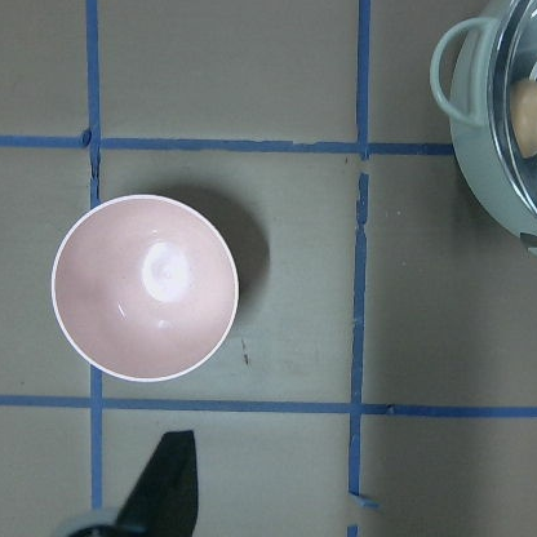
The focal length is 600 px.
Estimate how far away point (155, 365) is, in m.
0.489
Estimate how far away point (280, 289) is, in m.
0.541
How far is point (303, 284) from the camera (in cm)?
54.1
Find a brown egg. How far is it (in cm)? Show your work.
Pixel: (532, 105)
Edges: (531, 80), (531, 156)
Size in the image = 156 - 80 = 76 px
Real size ≈ 5.8 cm
Distance = focal length * real size / size in the image = 600 * 5.8 / 76 = 45.8 cm
